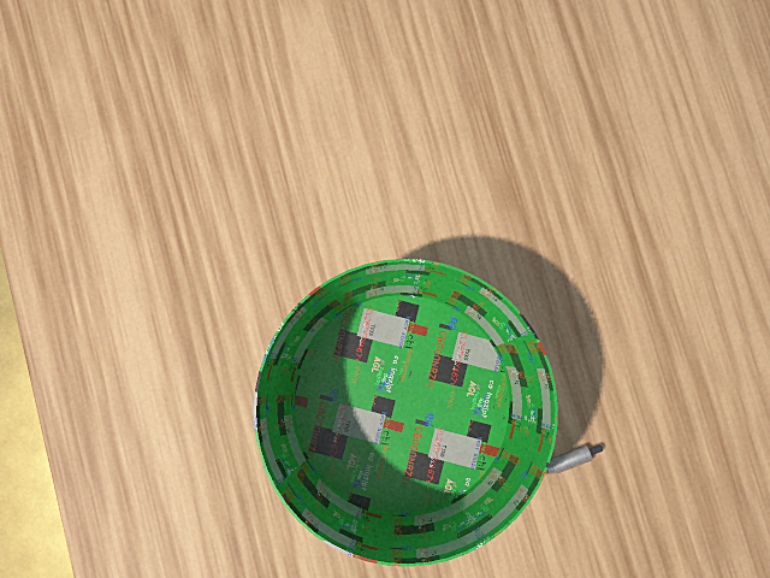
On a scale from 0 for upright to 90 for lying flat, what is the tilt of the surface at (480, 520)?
3°
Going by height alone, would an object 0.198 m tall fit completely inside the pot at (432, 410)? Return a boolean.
False
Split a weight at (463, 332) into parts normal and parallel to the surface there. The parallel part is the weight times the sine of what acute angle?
0°
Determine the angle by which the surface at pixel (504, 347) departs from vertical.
7°
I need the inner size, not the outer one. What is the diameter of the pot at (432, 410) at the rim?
0.181 m
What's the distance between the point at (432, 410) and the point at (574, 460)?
0.111 m
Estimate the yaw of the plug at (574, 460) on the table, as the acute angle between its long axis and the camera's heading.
71°
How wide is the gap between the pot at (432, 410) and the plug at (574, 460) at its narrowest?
0.032 m
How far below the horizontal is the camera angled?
84°
